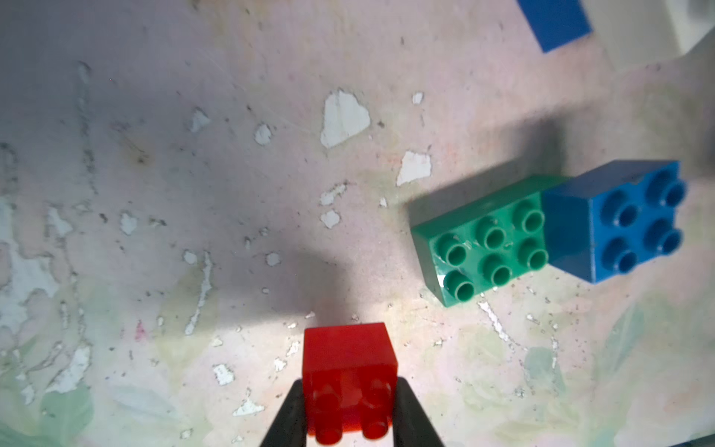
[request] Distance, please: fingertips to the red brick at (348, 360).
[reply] 15 mm
